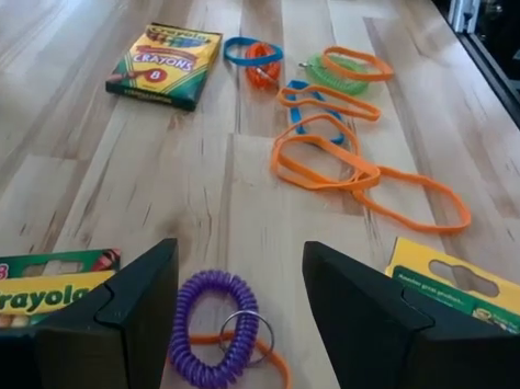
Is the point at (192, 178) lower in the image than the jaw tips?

No.

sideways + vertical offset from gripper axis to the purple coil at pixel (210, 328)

Left by 1.0 centimetres, then down by 6.1 centimetres.

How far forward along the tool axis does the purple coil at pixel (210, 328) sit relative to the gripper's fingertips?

Roughly 4.2 centimetres.

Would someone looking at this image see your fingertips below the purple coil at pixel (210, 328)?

No.

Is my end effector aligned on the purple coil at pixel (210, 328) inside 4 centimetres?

no

